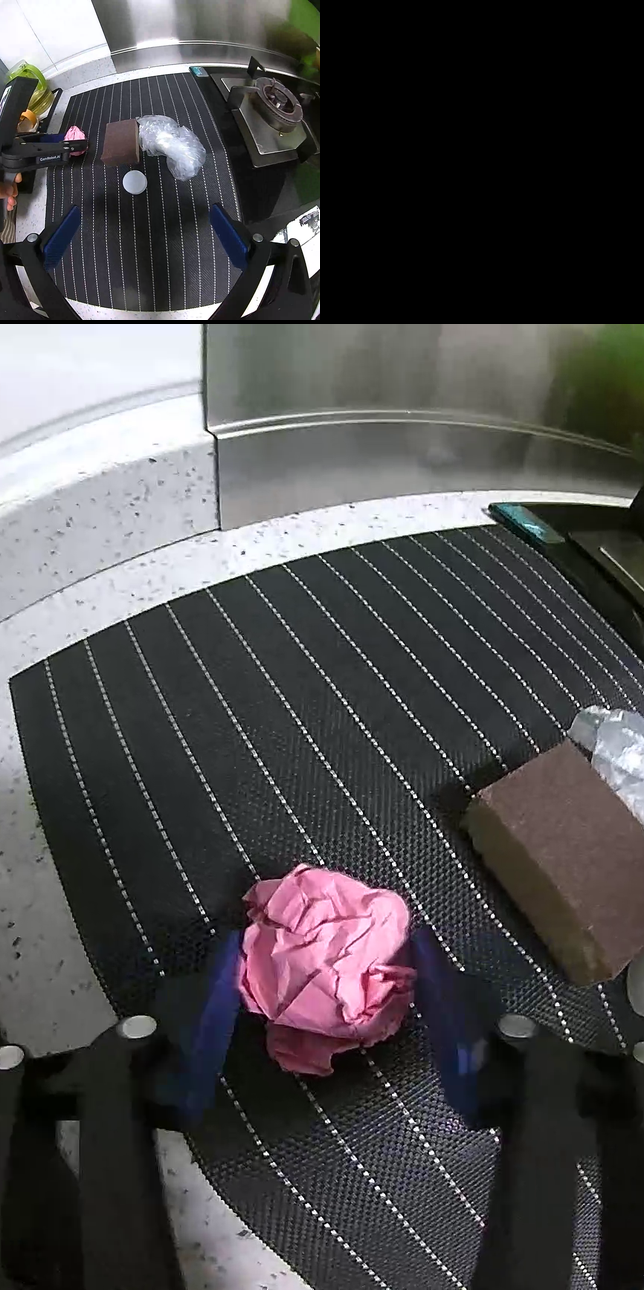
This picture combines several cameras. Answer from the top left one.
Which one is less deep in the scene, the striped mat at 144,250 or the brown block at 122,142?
The striped mat.
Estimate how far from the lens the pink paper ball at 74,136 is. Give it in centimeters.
22.8 centimeters.
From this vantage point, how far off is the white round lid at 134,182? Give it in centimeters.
20.3 centimeters.
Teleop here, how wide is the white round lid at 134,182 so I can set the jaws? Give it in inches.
1.3 inches.
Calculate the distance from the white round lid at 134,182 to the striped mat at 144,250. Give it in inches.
3.6 inches.
